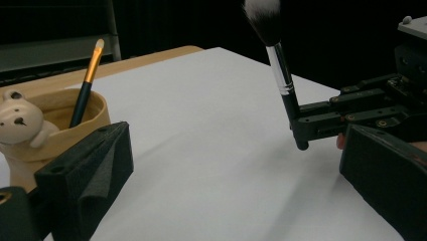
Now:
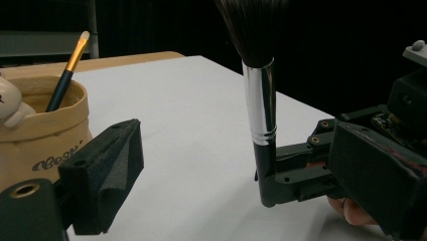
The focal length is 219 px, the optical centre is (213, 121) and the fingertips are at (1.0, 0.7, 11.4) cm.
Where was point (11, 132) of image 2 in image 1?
[38, 151]
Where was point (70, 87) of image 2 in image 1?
[91, 99]
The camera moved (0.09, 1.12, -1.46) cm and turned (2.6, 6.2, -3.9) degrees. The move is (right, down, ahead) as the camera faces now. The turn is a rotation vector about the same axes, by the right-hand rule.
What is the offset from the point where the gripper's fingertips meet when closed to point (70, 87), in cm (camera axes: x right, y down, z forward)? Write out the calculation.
In image 1: (91, 99)
Lens distortion: small
Corrected for the turn = (91, 99) rotated by (-2.6, -6.2, 3.9) degrees = (60, 98)
Parallax in y = 98 - 87 = 11 px
Pixels from centre = 98 - 121 = -23 px
Depth = (focal length * move down - pixels from centre * move ahead) / parallax = (219 * 1.12 - (-23) * (-1.46)) / 11 = (245.28 - 33.58) / 11 = 211.7 / 11 = 19.2 cm
Right of the camera = (x - centre x) * depth / focal length = (70 - 213) * 19.2 / 219 = -12.5 cm
Down from the camera = (y - centre y) * depth / focal length = (87 - 121) * 19.2 / 219 = -3.0 cm
From the fingertips = (right, down, depth) - fingertips = (-12.5, -3.0, 19.2) - (1.0, 0.7, 11.4) = (-13.5, -3.7, 7.8) cm
If I closed now, would that point be between the fingertips? no
